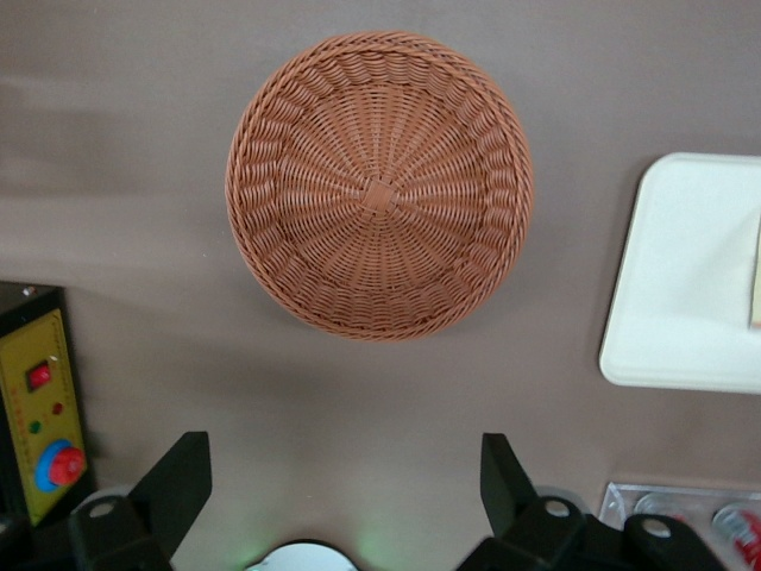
**Question:** Am I to the right of the basket near (382, 187), meaning I should slide left? Write 1 for yes and 0 for no.
**Answer:** 0

**Question:** Forward distance along the approach axis, fingertips to the basket near (382, 187)? Use centimeters. No need to be exact. Digits only.
**Answer:** 34

**Question:** Give the up/down error between the gripper's forward axis and the basket near (382, 187), measured in the wrist camera view. Use centimeters. No need to be exact. Digits only. Positive means down.
**Answer:** -11

